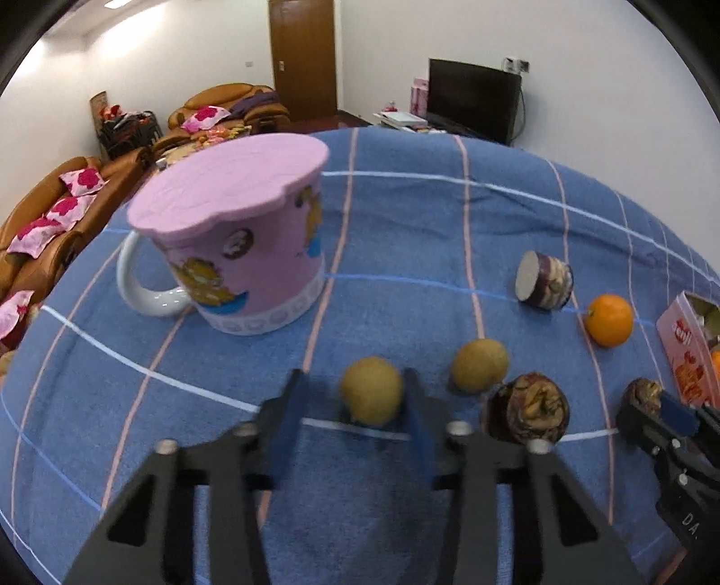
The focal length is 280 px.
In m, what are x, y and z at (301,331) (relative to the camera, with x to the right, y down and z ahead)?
(-0.027, 0.013, 0.146)

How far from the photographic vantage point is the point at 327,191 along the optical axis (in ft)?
0.662

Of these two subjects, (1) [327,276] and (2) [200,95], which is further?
(2) [200,95]

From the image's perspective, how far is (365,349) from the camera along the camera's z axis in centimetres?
13.8

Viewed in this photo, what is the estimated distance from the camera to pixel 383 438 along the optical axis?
10.8 cm

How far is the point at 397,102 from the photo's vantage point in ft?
6.934

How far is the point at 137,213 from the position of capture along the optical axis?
0.088m

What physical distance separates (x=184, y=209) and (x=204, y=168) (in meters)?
0.040

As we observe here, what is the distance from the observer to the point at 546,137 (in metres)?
0.935

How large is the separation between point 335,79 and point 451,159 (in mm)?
4306

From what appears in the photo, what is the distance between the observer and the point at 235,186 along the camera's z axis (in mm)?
92

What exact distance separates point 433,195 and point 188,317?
0.190 meters

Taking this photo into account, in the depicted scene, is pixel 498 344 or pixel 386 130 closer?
pixel 498 344

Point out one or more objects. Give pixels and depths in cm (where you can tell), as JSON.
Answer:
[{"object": "small yellow-brown fruit", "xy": [371, 396], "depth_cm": 10.1}, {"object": "orange", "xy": [609, 320]}, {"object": "lid", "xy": [232, 180], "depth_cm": 9.5}]

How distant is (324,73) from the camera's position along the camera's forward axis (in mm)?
2888

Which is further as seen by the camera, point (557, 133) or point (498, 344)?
point (557, 133)

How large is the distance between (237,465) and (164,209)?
9.6cm

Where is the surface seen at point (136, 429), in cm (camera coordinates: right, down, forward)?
(-11.4, 6.5, 10.2)
